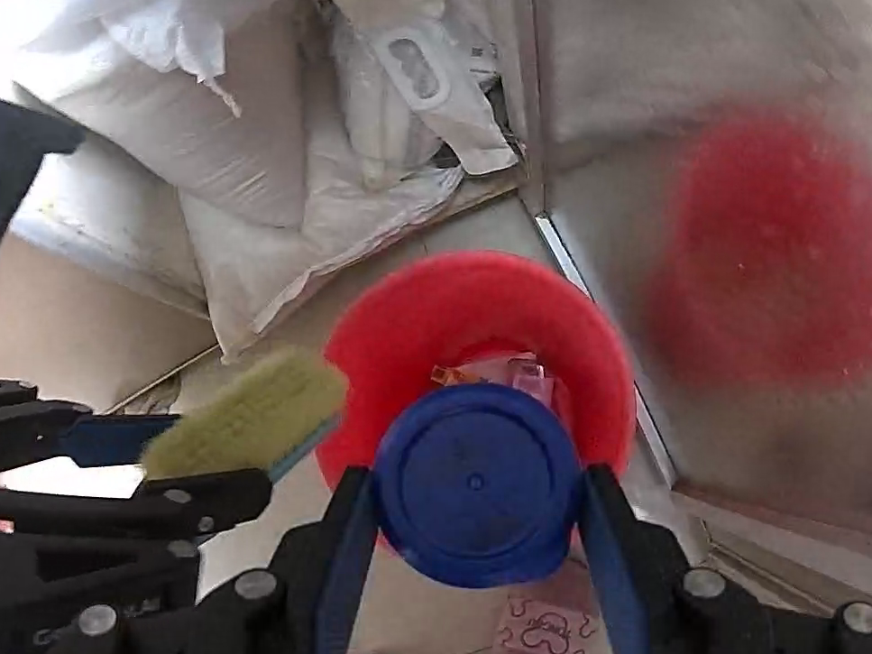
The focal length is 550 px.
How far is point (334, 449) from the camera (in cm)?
36.9
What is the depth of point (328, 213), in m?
0.49
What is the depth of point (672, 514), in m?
0.49
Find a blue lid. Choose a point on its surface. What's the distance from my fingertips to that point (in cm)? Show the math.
Where the fingertips would meet: at (485, 491), depth ≈ 12.9 cm
Blue lid: at (477, 469), depth ≈ 11.2 cm
Ahead = object depth − fingertip depth = 11.2 − 12.9 = -1.7 cm
Right of the fingertips ≈ -0.2 cm
Down from the fingertips ≈ -1.0 cm
Distance = √(ahead² + right² + down²) = √((-1.7)² + (-0.2)² + (-1.0)²) = 2.0 cm
